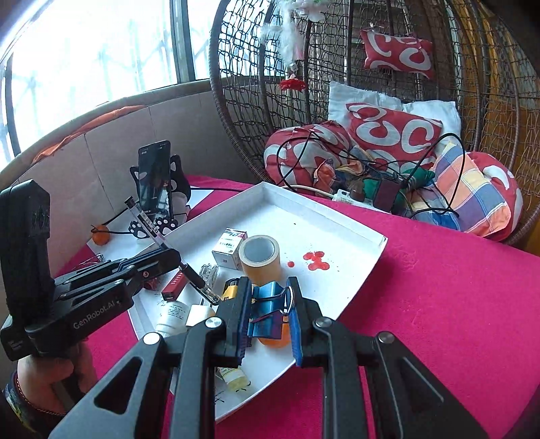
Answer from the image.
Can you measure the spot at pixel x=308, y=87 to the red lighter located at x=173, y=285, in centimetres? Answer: 79.8
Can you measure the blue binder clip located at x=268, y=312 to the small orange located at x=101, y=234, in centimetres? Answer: 42.3
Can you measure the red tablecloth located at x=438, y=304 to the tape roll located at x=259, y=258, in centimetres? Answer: 25.0
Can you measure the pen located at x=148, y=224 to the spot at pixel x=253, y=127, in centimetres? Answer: 46.8
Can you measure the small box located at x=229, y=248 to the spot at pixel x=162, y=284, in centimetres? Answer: 11.8
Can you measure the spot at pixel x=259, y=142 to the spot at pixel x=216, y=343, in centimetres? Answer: 53.7
